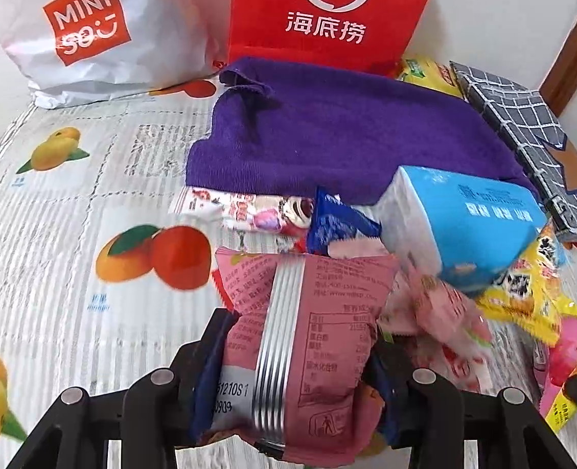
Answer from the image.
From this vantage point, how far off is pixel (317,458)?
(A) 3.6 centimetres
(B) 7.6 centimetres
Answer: (B) 7.6 centimetres
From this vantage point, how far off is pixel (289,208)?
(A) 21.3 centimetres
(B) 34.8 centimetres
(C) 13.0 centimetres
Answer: (A) 21.3 centimetres
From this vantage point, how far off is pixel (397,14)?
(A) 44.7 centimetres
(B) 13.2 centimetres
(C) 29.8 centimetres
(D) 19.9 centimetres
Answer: (C) 29.8 centimetres
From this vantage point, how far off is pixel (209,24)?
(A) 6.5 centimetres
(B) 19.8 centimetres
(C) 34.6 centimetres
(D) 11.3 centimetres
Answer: (C) 34.6 centimetres
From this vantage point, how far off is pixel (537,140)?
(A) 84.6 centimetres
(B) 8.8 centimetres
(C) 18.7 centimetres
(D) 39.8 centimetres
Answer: (D) 39.8 centimetres
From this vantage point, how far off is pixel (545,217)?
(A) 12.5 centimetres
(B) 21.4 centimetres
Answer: (B) 21.4 centimetres
